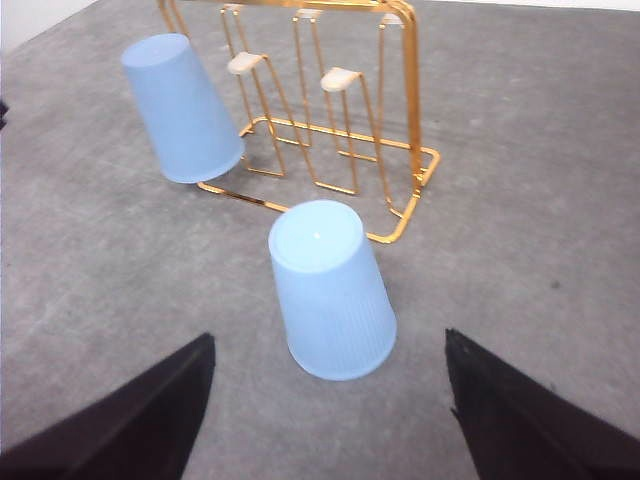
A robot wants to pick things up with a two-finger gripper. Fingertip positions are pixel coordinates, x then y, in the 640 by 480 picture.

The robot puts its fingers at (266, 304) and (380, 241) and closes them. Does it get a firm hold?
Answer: Yes

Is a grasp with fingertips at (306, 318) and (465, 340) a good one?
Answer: No

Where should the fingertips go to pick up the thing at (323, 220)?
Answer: [[262, 295], [390, 259]]

